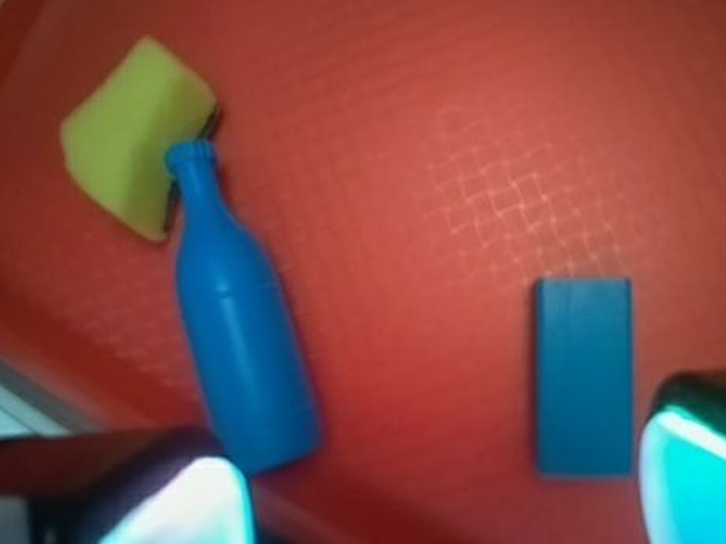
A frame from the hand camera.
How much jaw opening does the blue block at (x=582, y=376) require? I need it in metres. ~0.031 metres
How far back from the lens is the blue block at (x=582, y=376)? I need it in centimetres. ~16.9 centimetres
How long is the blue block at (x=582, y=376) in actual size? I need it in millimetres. ~64 millimetres
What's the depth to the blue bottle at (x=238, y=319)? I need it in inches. ~6.4 inches
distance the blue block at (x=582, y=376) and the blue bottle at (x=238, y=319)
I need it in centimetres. ~11.1 centimetres
